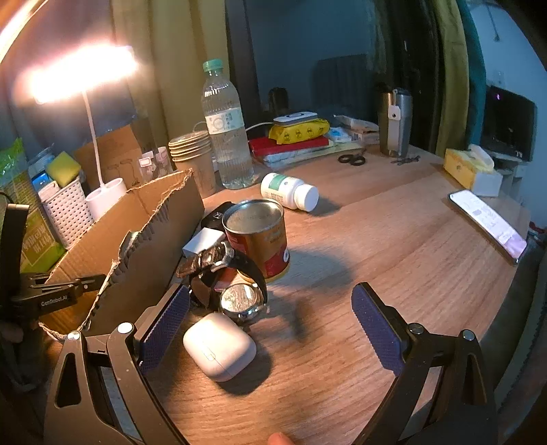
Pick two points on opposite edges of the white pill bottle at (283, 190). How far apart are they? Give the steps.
Physical span ≈ 8.3 cm
Opposite edges: (261, 182), (317, 202)
Span in the image = √((317 - 261)² + (202 - 182)²) = 59 px
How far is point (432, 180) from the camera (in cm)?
30.4
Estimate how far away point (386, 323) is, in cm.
7.0
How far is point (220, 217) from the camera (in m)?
0.27
